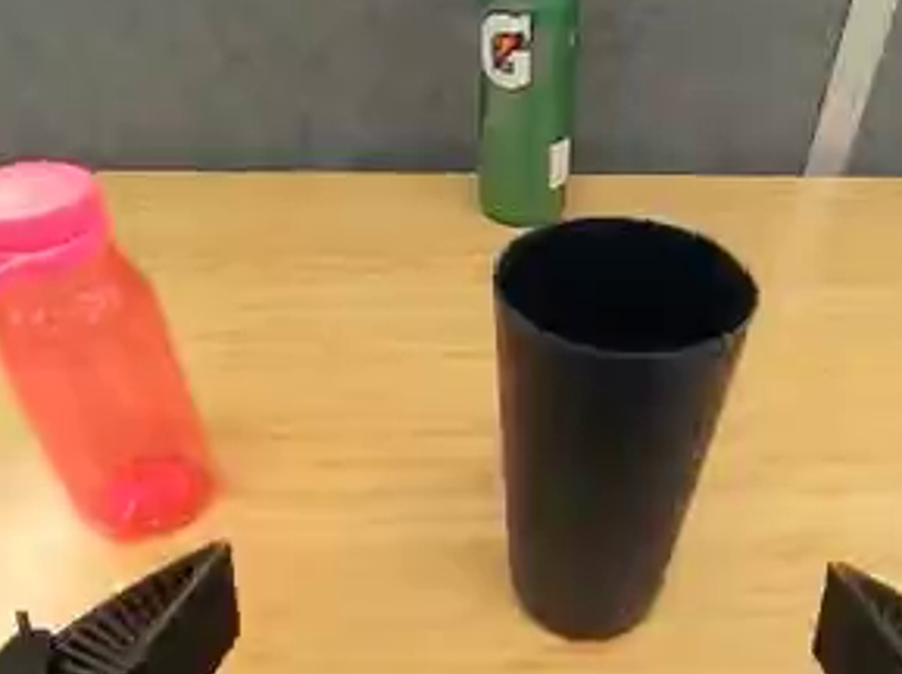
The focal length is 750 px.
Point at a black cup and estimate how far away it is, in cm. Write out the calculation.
Location: (625, 313)
Edges: (522, 598), (647, 222)
Apparent span = √((647 − 522)² + (598 − 222)²) = 396 px
Physical span ≈ 16.5 cm
Distance from the camera = focal length × physical span / apparent span = 750 × 16.5 / 396 = 31.2 cm
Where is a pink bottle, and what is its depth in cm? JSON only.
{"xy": [76, 329], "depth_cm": 28.3}
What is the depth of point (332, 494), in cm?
39.3
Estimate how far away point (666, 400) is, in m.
0.229
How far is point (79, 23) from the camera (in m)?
0.622
